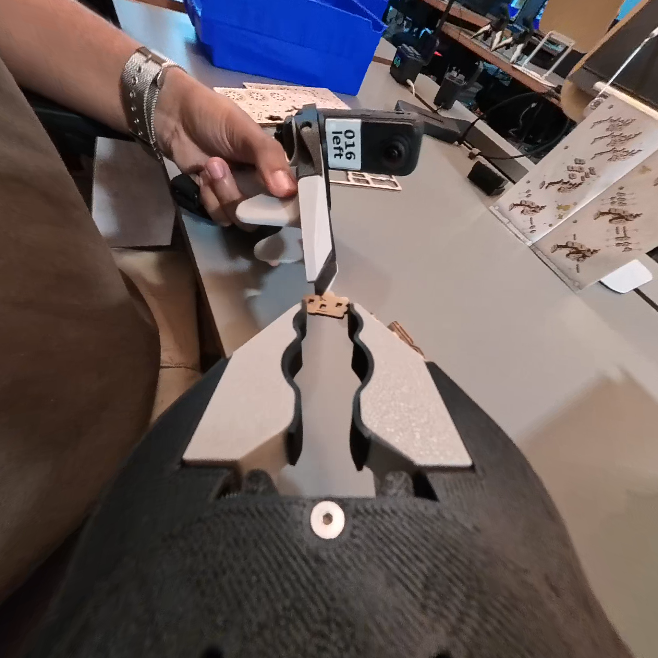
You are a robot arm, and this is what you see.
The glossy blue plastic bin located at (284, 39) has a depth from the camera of 428 mm.
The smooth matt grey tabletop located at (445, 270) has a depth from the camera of 313 mm.
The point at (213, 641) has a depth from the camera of 38 mm.
